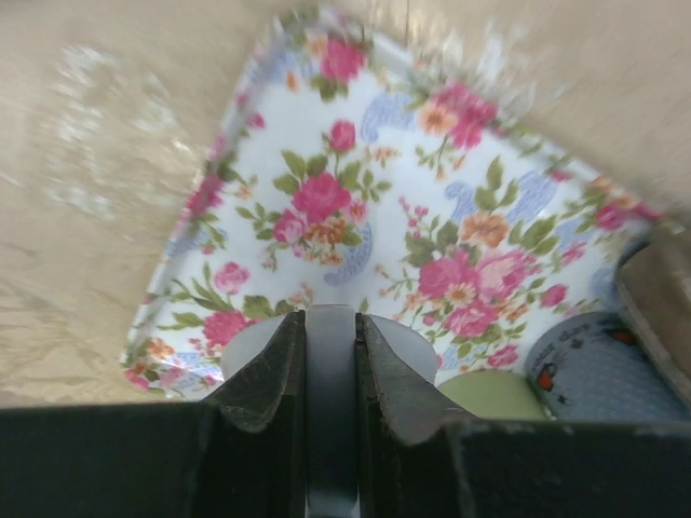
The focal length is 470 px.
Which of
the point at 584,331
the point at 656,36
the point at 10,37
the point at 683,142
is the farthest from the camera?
the point at 584,331

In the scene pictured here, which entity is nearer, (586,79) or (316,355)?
(316,355)

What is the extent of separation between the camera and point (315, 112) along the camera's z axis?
0.199 meters

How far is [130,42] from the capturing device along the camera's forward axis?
17.9 centimetres

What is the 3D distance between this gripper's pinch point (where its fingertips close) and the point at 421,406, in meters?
0.073

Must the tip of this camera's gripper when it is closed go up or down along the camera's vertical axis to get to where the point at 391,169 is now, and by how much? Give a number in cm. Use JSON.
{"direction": "up", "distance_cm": 6.9}

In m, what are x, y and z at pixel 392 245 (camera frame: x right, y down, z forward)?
(0.024, -0.007, 0.238)

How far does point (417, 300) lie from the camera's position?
0.258 meters

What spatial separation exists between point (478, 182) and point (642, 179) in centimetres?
8.8

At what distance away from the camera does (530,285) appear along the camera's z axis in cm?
26.1

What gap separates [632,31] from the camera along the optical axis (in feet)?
0.653

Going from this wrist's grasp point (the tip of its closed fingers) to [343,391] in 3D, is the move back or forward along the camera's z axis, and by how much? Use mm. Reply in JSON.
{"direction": "back", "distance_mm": 41}

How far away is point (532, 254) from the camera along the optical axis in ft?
0.822

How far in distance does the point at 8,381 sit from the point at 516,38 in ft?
1.036

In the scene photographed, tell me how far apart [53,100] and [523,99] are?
7.80 inches

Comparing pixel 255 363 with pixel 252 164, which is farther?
pixel 252 164

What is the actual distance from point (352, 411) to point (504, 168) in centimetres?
16.0

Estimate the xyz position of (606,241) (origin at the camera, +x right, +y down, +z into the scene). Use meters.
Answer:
(0.140, -0.009, 0.253)

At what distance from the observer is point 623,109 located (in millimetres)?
217

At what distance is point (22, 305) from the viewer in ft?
0.772

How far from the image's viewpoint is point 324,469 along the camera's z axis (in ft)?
0.332

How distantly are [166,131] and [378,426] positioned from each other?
17.3 centimetres

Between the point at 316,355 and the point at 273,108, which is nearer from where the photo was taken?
the point at 316,355

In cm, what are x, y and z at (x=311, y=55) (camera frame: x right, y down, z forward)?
(-1.4, -8.1, 18.6)

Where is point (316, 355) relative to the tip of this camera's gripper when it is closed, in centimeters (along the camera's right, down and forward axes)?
(-0.2, -0.5, -3.4)

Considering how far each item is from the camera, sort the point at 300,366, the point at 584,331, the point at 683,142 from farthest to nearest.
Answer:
1. the point at 584,331
2. the point at 683,142
3. the point at 300,366

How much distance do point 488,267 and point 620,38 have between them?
0.118 m
